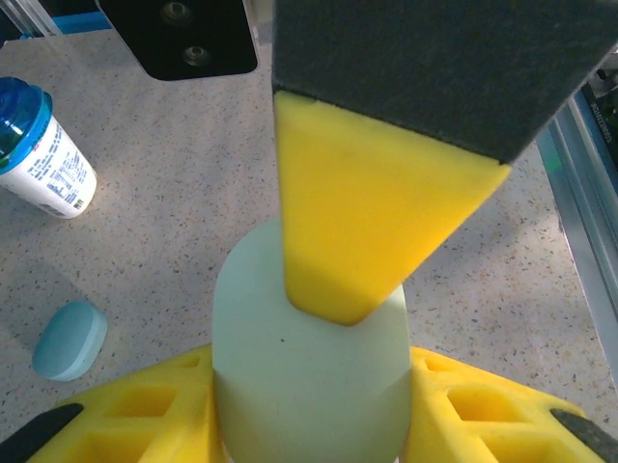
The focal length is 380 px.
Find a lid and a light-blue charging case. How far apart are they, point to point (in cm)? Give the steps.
Lid: at (24, 103), depth: about 30.9 cm
Light-blue charging case: at (71, 340), depth: about 28.2 cm
Difference in the image plane: about 19.7 cm
Depth difference = 30.9 - 28.2 = 2.7 cm
Straight-line distance = sqrt(difference in the image plane^2 + depth difference^2) = sqrt(19.7^2 + 2.7^2) = 19.9 cm
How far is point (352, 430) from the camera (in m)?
0.069
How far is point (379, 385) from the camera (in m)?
0.071
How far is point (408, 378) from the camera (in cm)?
7.2
